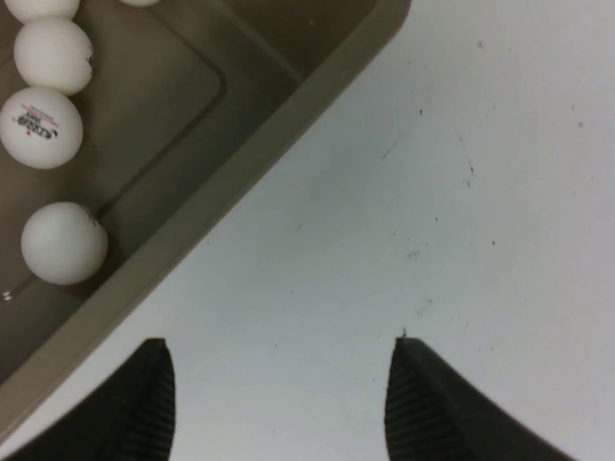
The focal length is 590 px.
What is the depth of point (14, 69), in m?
0.333
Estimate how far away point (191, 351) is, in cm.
30.6
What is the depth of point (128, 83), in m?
0.338
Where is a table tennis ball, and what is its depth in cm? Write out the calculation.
Pixel: (64, 242)
Edges: (35, 212), (91, 276)
Apparent span = sqrt((91 - 35)**2 + (276 - 212)**2) = 85 px
Physical span ~ 4.0 cm
Distance = focal length * physical span / apparent span = 590 * 4.0 / 85 = 27.8 cm
